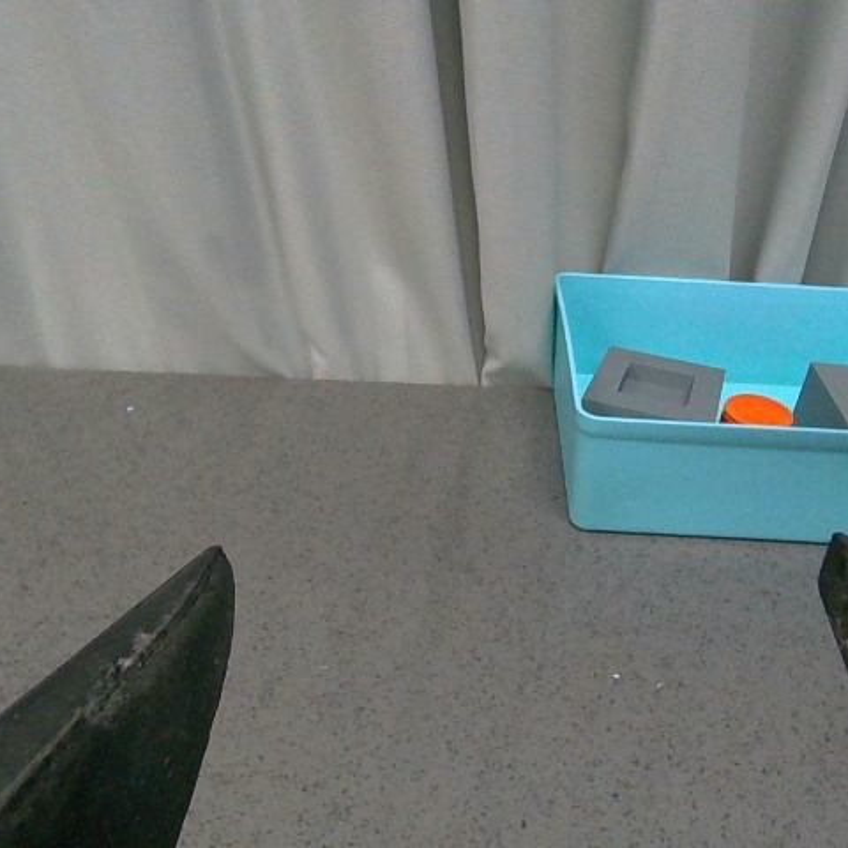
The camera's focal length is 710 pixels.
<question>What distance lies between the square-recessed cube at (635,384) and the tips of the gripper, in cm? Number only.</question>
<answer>45.0</answer>
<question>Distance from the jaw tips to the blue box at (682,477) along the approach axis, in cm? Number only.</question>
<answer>31.0</answer>
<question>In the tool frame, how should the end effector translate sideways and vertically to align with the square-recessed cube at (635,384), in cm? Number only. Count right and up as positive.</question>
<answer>12.9, -16.5</answer>
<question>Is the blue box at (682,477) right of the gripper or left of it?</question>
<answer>right</answer>
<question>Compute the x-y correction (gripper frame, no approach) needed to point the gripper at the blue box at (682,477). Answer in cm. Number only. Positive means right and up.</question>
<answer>14.4, -19.1</answer>
